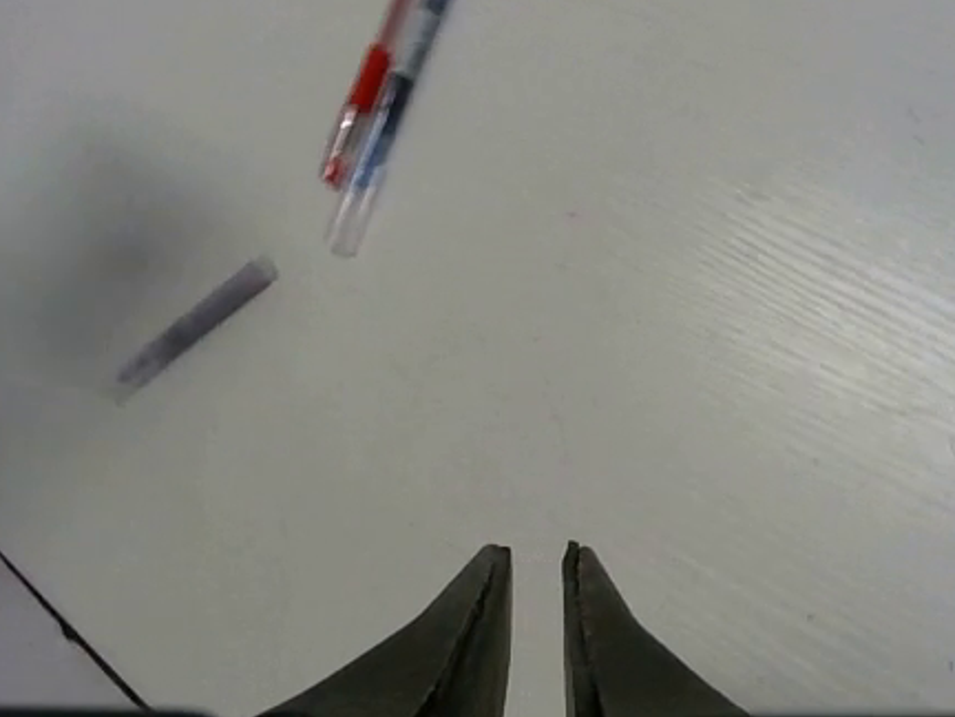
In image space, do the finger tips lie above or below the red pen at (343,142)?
below
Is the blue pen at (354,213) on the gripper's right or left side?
left
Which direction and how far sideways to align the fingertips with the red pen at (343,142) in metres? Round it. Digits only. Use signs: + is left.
+0.10
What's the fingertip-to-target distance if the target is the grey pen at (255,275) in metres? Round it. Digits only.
0.32
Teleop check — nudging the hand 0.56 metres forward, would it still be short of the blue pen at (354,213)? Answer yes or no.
no
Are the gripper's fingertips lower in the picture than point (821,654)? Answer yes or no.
no
